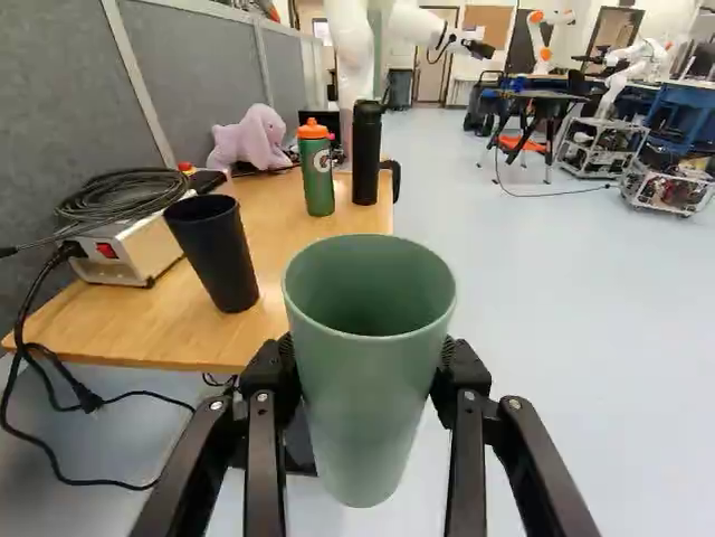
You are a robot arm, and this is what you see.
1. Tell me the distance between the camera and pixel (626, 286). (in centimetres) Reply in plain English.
155.5 cm from the camera.
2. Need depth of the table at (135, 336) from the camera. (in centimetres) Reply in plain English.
Estimated at 39.3 cm.
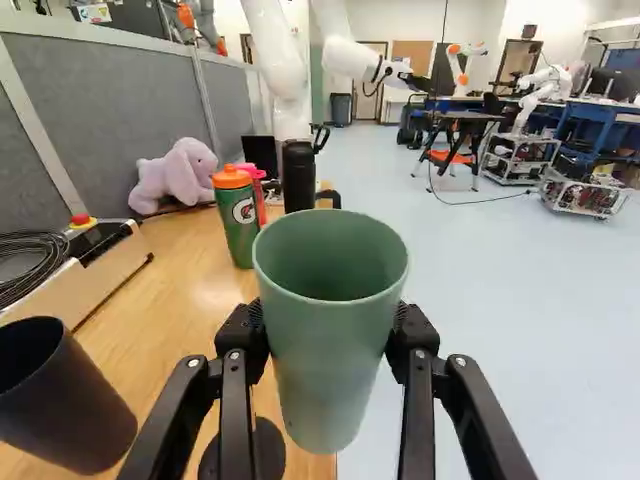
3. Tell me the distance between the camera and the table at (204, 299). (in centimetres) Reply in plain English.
45.8 cm from the camera.
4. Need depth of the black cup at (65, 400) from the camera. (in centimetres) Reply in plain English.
Estimated at 19.3 cm.
